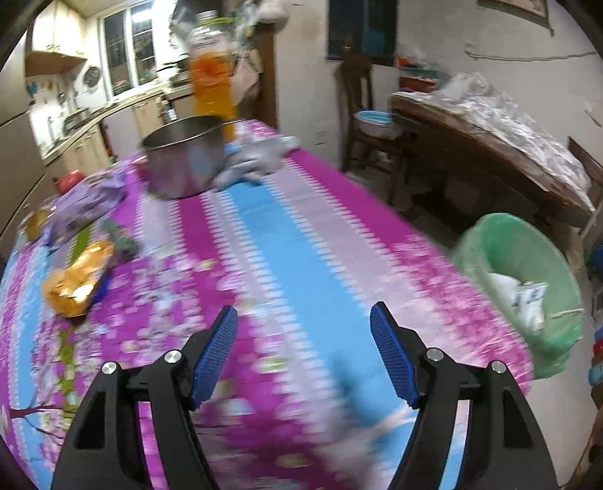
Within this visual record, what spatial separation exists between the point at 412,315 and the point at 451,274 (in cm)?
7.4

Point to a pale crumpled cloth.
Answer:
(256,161)

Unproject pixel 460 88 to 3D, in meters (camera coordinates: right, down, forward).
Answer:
(1.077, -1.078, 1.073)

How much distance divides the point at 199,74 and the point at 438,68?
1.813 metres

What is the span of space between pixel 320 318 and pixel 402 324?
0.226ft

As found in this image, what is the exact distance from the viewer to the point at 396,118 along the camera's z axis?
728 millimetres

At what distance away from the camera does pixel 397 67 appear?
4.637 feet

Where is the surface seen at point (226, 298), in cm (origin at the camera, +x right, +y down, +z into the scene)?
(-6.6, 4.6, 19.5)

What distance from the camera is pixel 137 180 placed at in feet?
1.161

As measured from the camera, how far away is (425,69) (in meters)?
1.220

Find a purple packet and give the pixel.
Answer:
(86, 205)

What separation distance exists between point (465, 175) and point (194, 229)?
2.709ft

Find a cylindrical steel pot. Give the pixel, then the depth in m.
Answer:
[184, 163], 0.272 m

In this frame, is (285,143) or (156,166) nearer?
(156,166)

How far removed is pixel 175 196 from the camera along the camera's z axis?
300 mm

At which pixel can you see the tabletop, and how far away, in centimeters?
(302, 242), 24.3 centimeters

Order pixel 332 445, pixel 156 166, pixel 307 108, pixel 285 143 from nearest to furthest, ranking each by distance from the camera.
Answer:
pixel 332 445, pixel 156 166, pixel 285 143, pixel 307 108

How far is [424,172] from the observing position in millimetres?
1675

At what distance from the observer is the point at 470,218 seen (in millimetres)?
1035

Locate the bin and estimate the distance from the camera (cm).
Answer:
(507,242), 30.1 cm

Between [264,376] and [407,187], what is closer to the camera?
[264,376]

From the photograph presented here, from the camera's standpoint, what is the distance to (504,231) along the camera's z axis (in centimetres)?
29.4

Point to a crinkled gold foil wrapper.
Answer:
(76,281)
